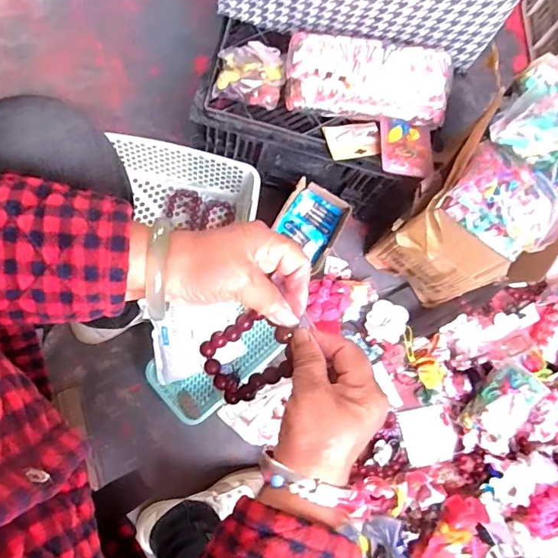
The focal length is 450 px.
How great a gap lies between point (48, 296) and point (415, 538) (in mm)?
731

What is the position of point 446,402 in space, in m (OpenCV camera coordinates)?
(0.305, 0.230, 0.851)

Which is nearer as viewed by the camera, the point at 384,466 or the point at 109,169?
the point at 109,169

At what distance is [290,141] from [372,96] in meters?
0.131

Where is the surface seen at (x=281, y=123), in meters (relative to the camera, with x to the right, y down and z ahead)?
(0.001, -0.242, 0.734)

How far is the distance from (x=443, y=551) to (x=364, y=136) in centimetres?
70.5

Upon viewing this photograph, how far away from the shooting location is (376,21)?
2.224 feet

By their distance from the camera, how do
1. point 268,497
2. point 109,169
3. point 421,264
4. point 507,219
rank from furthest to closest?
point 421,264, point 507,219, point 109,169, point 268,497

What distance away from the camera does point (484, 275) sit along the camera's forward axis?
0.685 meters

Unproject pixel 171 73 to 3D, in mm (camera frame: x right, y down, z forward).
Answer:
(-218, -408, 918)

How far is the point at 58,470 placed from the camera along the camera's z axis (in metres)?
0.233

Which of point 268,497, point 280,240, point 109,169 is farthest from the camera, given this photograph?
point 109,169

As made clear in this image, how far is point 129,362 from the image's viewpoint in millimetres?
765

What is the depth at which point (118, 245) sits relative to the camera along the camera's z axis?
0.960 feet

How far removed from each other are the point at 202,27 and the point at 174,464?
846mm

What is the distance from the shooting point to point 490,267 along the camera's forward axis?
0.664 m

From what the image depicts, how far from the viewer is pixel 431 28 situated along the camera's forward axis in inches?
26.94

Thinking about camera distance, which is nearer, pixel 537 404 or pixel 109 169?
pixel 109 169

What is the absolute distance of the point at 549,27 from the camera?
1.027m

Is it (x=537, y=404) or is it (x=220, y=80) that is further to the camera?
(x=537, y=404)

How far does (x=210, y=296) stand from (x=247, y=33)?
1.989 ft

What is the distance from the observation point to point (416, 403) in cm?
82.9

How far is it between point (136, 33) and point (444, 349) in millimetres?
849
